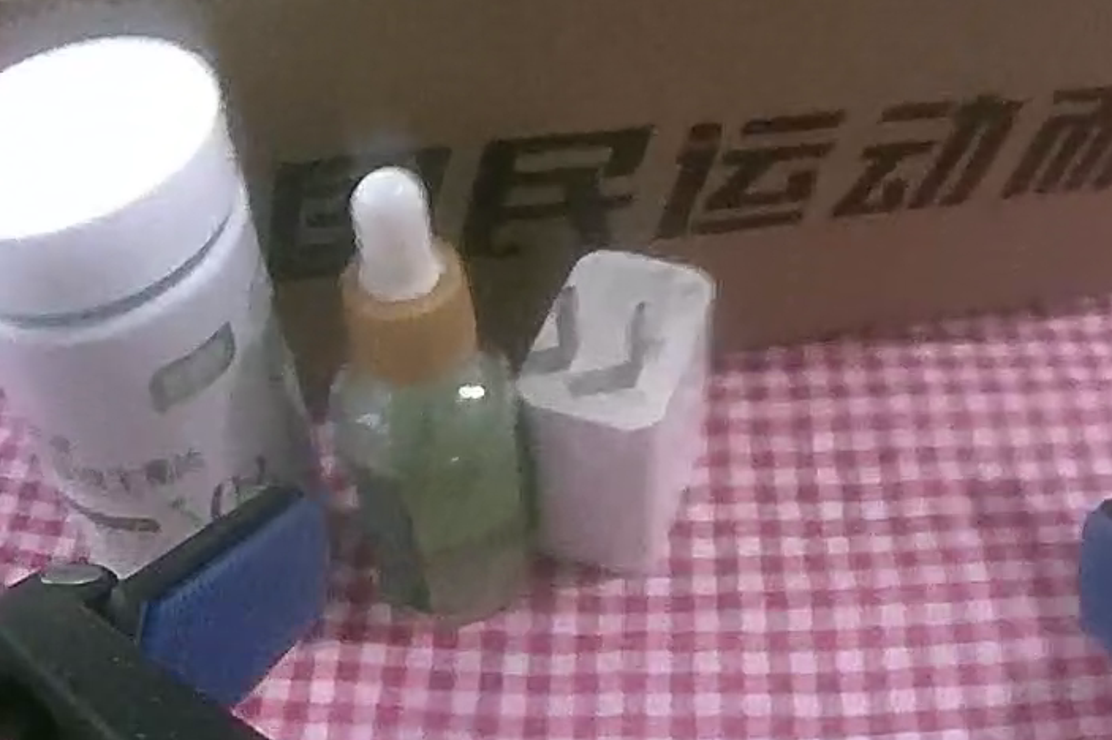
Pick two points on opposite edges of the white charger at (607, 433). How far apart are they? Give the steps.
Real span ≈ 6.3 cm
Endpoints: (594, 567), (625, 252)
Span in the image = √((625 - 594)² + (567 - 252)²) = 317 px
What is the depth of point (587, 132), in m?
0.22
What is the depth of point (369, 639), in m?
0.22
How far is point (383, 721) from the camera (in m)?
0.20
